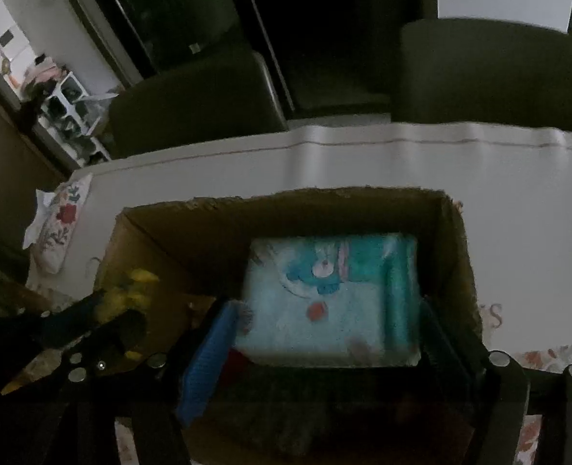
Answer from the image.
> Is the spot at (375, 253) at a shallower depth than the spot at (100, 60)?
yes
> Is the spot at (164, 372) at a shallower depth than the spot at (325, 96)?
yes
> Is the spot at (507, 135) at a shallower depth than the spot at (116, 71)?
yes
> How far off is the spot at (145, 32) from whoever took this picture, in centimetres? Round it.
116 cm
> Determine the distance from the spot at (507, 135) to the spot at (145, 32). Use centimetres. Round it.
162 cm
> For the log: distance between the spot at (325, 96) and the spot at (100, 60), in centimetres? Round it.
128 cm
> Now find how far the spot at (116, 71) is from the spot at (164, 372). Use centimetres. Round it.
175 cm
